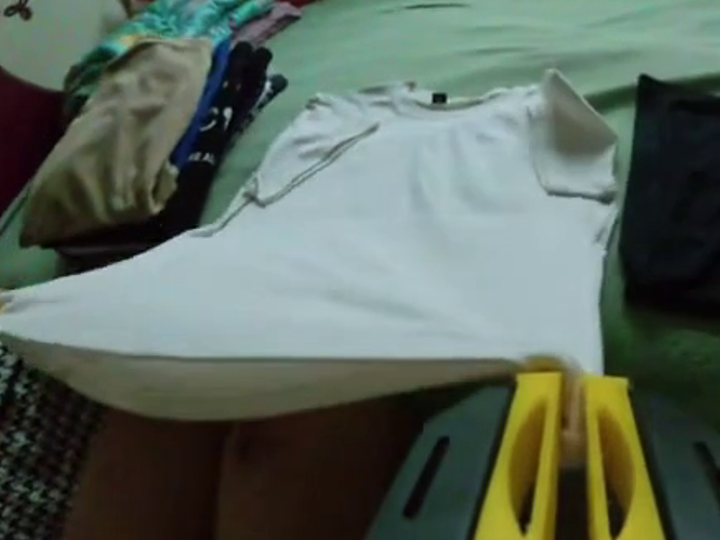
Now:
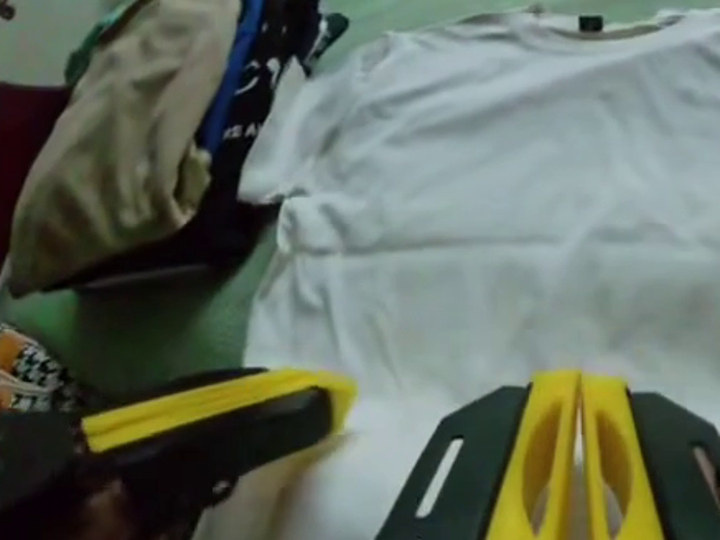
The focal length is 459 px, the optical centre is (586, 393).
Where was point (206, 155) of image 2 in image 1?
[175, 170]
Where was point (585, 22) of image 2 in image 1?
[436, 96]
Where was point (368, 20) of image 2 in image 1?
[300, 83]
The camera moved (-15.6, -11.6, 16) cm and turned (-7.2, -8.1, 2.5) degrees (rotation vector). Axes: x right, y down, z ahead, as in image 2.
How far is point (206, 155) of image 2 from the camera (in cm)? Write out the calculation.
In image 1: (175, 170)
Lens distortion: too large to triangulate
Estimated depth ≈ 29.3 cm
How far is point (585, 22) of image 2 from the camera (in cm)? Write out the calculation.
In image 1: (436, 96)
Lens distortion: too large to triangulate
Estimated depth ≈ 35.4 cm
